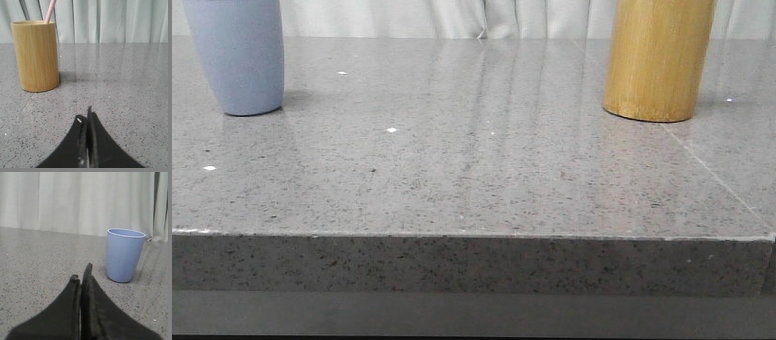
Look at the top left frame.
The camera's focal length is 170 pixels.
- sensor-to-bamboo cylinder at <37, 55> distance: 315 mm
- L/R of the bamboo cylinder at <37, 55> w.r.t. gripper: left
